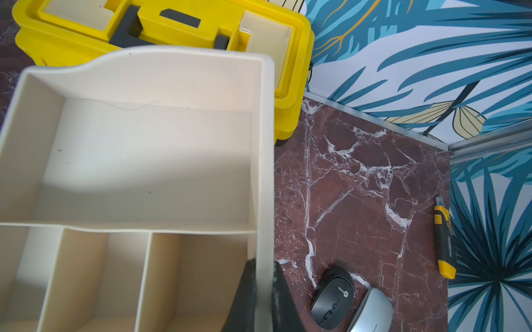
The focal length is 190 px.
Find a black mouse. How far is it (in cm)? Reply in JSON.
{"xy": [334, 301], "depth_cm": 33.1}
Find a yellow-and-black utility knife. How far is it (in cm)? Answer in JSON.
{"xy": [444, 238], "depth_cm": 39.7}
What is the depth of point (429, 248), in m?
0.408
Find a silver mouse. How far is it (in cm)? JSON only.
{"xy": [371, 313], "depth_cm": 34.1}
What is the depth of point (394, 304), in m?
0.371
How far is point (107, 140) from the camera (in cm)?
14.6
